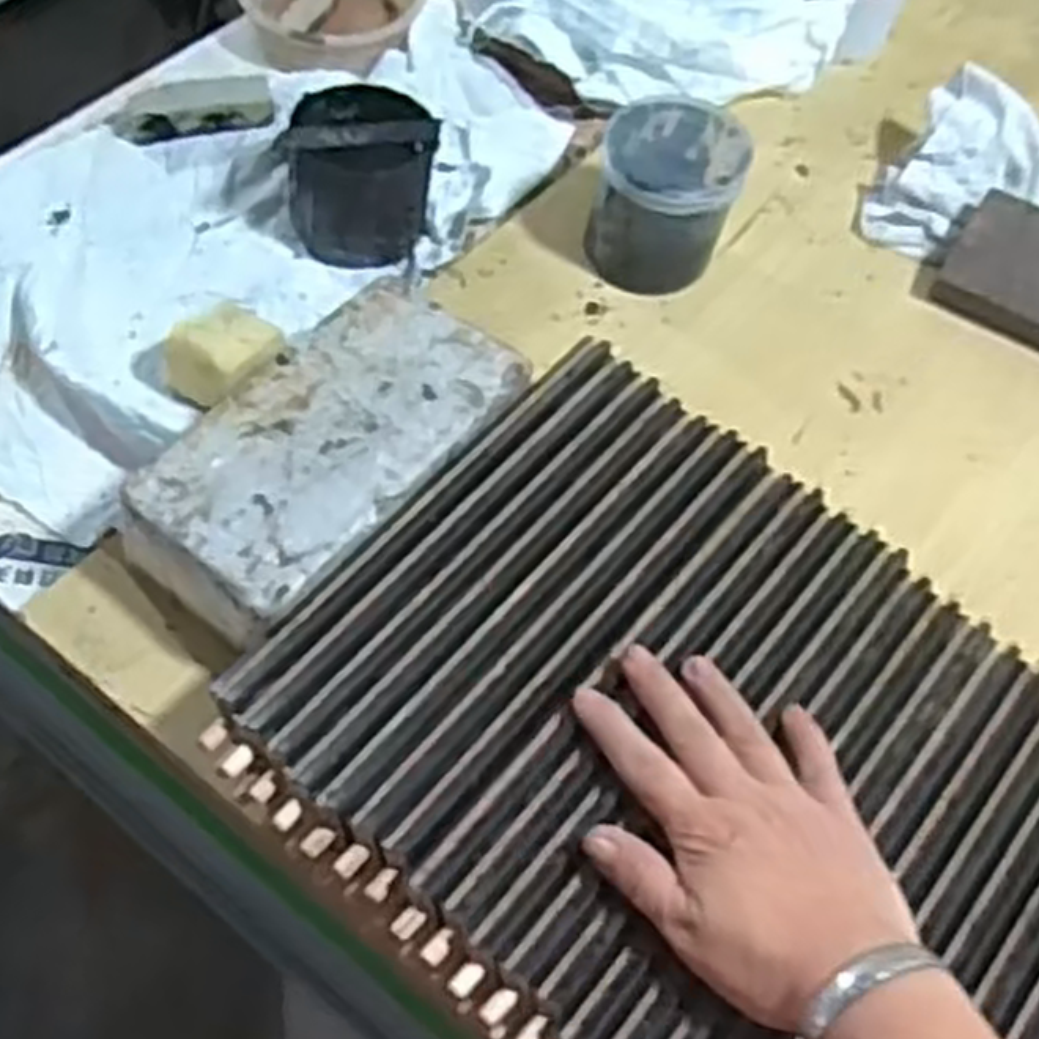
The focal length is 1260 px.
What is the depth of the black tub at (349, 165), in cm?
76.6
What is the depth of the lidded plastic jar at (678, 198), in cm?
75.4
